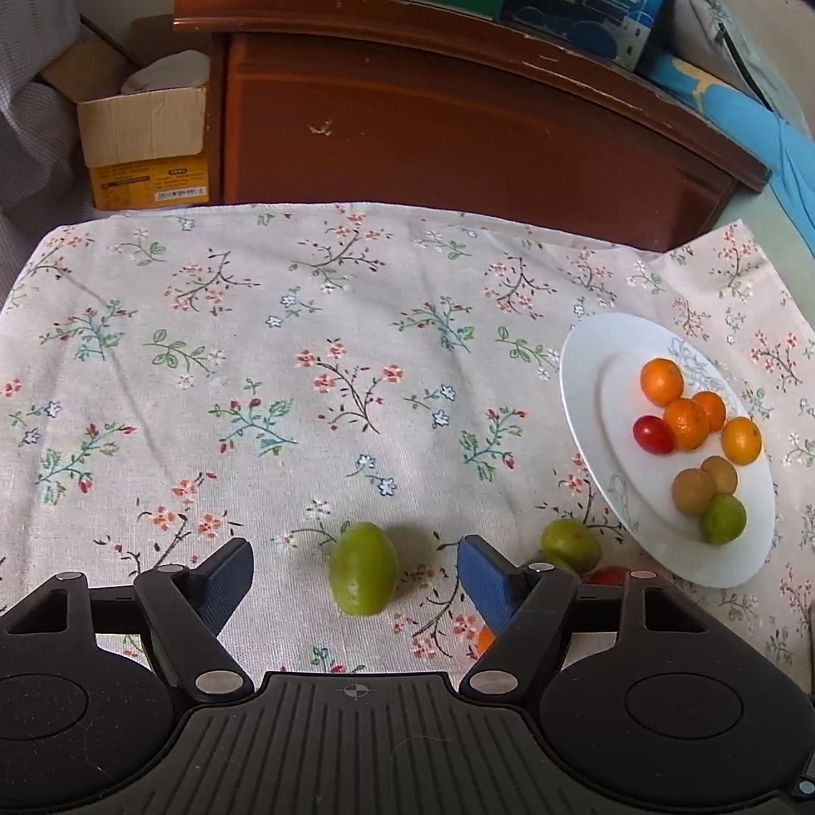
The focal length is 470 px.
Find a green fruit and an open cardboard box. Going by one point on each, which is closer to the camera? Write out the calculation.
Green fruit: at (363, 569), depth: about 16.4 cm
Open cardboard box: at (144, 145), depth: about 34.0 cm
Depths: 16.4 < 34.0
Answer: green fruit
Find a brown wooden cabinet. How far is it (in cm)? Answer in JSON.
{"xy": [451, 138], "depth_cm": 27.0}
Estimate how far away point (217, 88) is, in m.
0.226
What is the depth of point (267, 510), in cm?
19.6
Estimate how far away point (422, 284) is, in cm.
28.9
